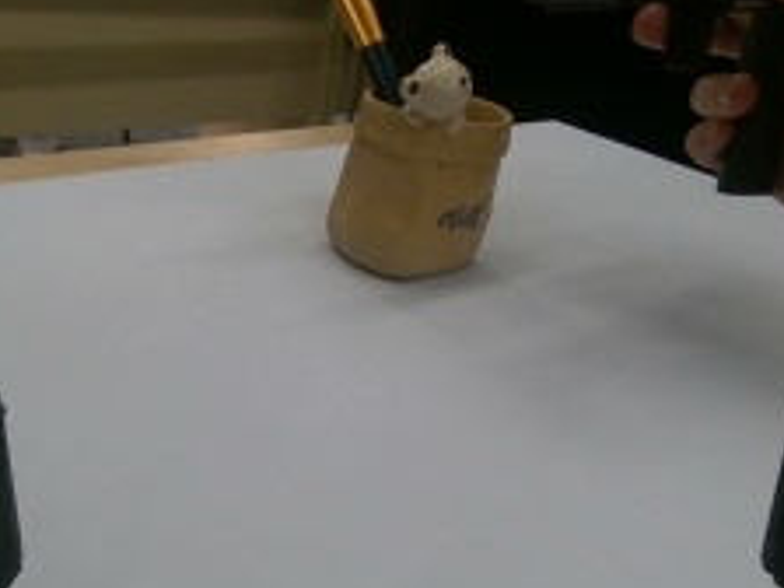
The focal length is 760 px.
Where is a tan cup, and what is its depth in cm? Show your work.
Location: (418, 183)
Opposite edges: (343, 162), (491, 204)
Span in the image = sqrt((491 - 343)**2 + (204 - 162)**2) = 154 px
Actual span ~ 7.6 cm
Distance = focal length * actual span / span in the image = 760 * 7.6 / 154 = 37.5 cm
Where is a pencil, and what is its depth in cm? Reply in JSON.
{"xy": [379, 68], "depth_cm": 36.6}
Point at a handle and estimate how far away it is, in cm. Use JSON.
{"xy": [778, 29], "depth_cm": 32.2}
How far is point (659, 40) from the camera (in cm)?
36.8
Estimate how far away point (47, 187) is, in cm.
41.7
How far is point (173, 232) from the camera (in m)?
0.390
